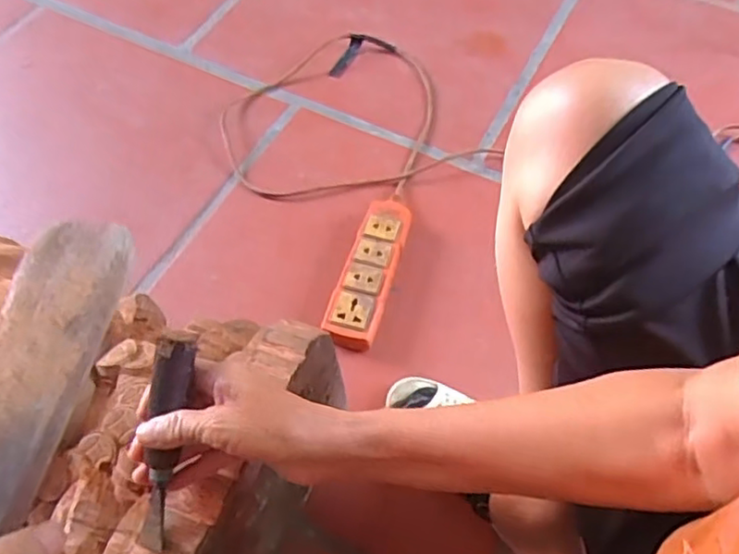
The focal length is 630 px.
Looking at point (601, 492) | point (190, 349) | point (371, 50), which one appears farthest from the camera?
point (371, 50)

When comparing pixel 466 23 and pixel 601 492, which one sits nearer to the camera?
pixel 601 492

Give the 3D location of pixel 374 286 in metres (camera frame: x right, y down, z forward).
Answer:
(0.005, 0.011, 0.750)

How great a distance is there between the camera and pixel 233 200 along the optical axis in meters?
0.860

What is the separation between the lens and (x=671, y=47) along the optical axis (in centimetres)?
100.4

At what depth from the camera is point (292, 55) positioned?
3.395 ft

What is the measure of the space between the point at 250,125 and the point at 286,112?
57 millimetres

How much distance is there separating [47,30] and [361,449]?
0.998 meters

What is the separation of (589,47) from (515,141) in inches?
27.95

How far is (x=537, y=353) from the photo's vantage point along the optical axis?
0.464 metres

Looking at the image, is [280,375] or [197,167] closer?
[280,375]

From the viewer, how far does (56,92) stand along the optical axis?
958 mm

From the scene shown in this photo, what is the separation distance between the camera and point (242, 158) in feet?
3.003

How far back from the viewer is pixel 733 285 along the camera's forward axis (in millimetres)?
378

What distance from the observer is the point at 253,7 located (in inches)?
42.03

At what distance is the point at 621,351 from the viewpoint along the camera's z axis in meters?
0.389

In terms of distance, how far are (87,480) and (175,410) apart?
0.398 ft

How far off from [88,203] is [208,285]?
246 mm

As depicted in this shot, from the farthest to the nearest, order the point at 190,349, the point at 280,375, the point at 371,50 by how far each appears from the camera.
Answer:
the point at 371,50 → the point at 280,375 → the point at 190,349

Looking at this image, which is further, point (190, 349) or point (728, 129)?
point (728, 129)

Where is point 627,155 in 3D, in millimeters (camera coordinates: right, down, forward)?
(146, -69, 359)

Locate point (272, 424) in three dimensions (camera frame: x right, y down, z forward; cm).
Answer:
(-5.9, 9.0, 38.3)

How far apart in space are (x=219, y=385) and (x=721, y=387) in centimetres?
29.5
